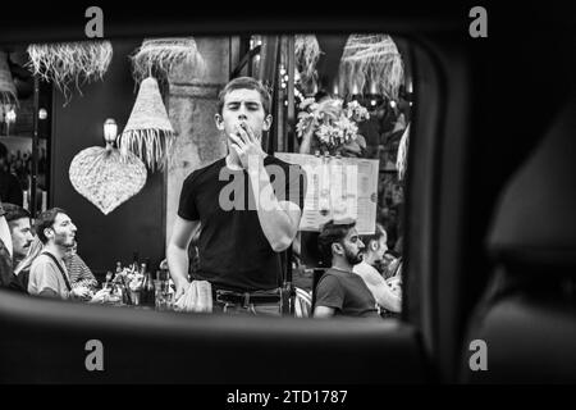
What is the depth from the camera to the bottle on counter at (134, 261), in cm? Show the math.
Edge pixels: (136, 251), (133, 271)
Actual span across the view ≈ 10.7 cm
Apparent span = √((136 − 133)² + (271 − 251)²) = 20 px
Focal length ≈ 750 px
Distance = focal length × actual span / apparent span = 750 × 10.7 / 20 = 401.2 cm
